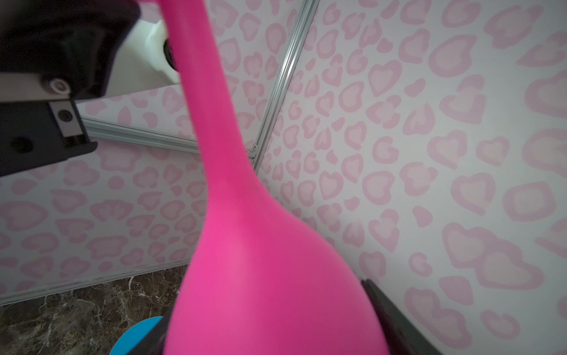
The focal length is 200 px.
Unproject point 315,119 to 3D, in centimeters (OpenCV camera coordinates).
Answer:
(9.8, -16.1, 57.3)

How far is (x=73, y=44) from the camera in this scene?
6.9cm

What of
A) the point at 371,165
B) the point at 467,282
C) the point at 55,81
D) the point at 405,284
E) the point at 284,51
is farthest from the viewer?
the point at 284,51

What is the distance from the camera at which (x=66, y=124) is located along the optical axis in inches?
4.19

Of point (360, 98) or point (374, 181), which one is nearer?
point (374, 181)

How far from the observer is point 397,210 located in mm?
415

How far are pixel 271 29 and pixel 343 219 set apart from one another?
1.762 ft

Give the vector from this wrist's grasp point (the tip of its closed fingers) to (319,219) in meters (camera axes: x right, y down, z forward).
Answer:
(0.103, 0.055, 0.447)

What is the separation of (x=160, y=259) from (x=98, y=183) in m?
0.33

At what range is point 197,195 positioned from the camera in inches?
26.44

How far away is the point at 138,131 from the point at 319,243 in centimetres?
54.4

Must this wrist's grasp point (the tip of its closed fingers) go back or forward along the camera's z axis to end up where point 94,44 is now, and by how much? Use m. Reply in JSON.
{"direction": "back", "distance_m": 0.026}

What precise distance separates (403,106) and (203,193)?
0.62 m

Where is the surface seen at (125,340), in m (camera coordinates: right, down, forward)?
(-0.048, 0.047, 0.061)

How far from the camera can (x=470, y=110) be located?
34.8cm

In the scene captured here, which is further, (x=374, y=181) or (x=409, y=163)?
(x=374, y=181)

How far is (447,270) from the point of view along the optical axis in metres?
0.35

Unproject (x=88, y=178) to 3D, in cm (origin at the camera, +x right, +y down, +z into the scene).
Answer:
(-46.4, -0.1, 47.5)

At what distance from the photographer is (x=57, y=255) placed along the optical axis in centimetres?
50.4

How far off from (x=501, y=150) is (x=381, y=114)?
20.7cm

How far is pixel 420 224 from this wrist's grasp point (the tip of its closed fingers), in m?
0.40

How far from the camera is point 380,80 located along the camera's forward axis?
45.8cm

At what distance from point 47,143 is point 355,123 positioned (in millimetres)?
508

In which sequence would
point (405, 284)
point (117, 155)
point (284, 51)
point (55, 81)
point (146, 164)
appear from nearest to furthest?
point (55, 81)
point (405, 284)
point (117, 155)
point (146, 164)
point (284, 51)

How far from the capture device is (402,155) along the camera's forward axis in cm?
41.6

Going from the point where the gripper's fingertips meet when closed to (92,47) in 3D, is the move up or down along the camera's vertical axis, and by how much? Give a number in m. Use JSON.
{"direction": "up", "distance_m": 0.094}

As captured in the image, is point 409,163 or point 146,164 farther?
point 146,164
